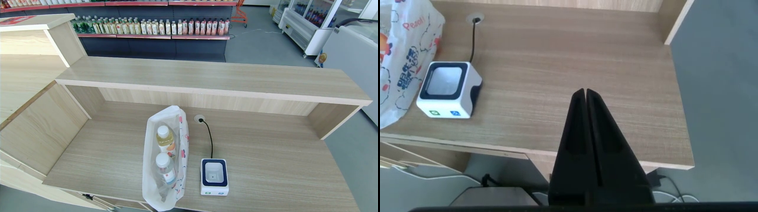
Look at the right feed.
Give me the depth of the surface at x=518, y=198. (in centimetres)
96.6cm.

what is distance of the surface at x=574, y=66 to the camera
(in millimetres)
495mm.

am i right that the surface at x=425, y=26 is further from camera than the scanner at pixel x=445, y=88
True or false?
True.

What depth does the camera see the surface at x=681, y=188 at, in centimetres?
105.3cm.

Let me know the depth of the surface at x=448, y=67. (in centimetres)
41.4cm.

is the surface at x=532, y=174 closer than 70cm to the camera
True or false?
False.

